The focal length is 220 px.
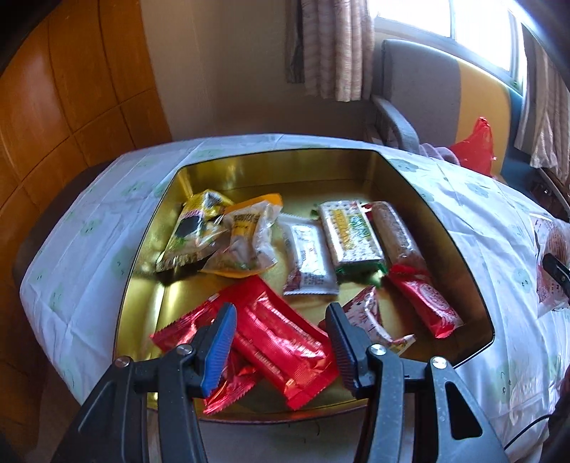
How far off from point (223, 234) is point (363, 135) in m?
1.267

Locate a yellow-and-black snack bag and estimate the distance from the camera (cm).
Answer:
(194,232), 19.7 cm

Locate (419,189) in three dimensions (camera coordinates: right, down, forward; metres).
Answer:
(0.217, -0.092, 0.284)

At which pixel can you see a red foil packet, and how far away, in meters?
[281, 342], 0.146 meters

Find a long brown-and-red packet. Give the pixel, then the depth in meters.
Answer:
[413,270], 0.172 meters

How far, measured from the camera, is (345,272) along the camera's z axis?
0.635 ft

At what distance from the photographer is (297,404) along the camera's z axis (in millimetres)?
119

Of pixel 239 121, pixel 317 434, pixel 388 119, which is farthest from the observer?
pixel 239 121

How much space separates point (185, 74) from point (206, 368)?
1659mm

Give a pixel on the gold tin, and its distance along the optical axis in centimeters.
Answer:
[270, 167], 27.9 centimeters

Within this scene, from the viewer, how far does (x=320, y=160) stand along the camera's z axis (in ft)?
0.907

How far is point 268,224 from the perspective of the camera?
18.5cm

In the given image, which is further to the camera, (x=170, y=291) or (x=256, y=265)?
(x=170, y=291)

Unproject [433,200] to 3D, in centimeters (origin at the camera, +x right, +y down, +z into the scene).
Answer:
(23.0, -7.2, 26.7)

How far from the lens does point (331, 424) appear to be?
0.383 feet

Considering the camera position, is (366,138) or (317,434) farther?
(366,138)

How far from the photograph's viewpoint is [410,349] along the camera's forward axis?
0.147 metres

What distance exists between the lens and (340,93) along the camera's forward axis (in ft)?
2.466

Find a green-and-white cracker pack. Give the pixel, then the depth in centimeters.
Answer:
(351,238), 20.3 centimeters

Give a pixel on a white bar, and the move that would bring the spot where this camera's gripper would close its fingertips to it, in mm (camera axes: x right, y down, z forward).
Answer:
(310,259), offset (26, -25, 63)

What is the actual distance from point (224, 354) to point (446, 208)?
339mm

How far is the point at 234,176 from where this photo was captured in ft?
0.924

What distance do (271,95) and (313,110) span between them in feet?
0.879
